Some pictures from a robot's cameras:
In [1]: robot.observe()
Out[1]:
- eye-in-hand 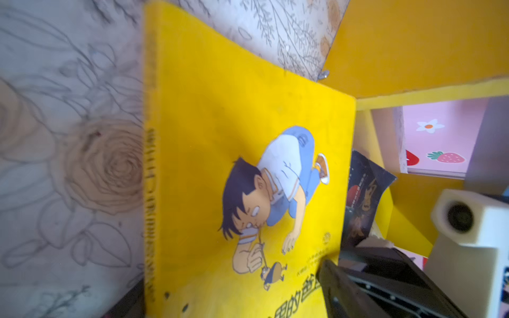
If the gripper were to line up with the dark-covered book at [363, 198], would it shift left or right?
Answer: Right!
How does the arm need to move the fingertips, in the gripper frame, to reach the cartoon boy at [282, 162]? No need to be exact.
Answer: Approximately 2 cm right, 4 cm up and 3 cm forward.
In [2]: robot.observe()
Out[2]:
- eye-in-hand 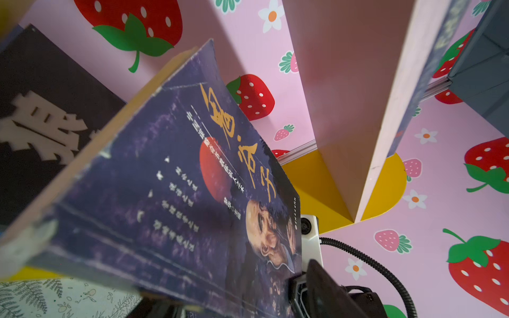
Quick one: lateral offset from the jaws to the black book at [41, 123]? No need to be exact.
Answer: 16 cm left, more or less.
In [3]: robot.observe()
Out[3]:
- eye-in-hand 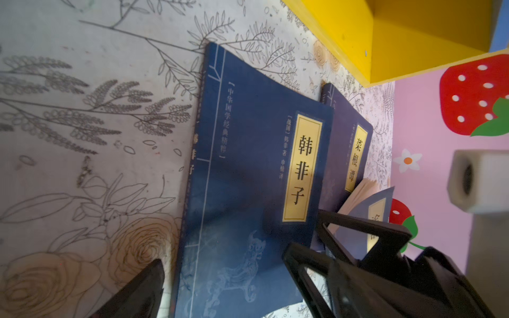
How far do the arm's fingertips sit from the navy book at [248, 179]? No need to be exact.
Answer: 6 cm, roughly.
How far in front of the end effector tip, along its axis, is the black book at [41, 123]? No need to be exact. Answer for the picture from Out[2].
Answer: Approx. 8 cm.
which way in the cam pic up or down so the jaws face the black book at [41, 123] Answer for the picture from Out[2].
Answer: That's a move up.
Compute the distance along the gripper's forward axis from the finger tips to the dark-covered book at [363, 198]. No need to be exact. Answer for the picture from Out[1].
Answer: I'd say 14 cm.
